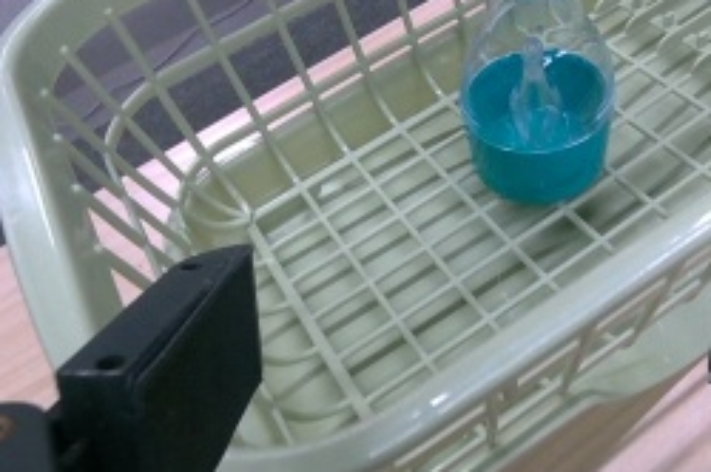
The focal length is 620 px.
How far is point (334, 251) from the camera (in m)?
0.290
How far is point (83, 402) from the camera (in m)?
0.065
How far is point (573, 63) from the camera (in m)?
0.231
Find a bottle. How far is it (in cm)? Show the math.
Location: (536, 98)
Opposite edges: (473, 48), (604, 48)
Apparent size = 604 - 473 = 131 px
Real size: about 5.1 cm
Depth = focal length * real size / apparent size = 620 * 5.1 / 131 = 24.1 cm
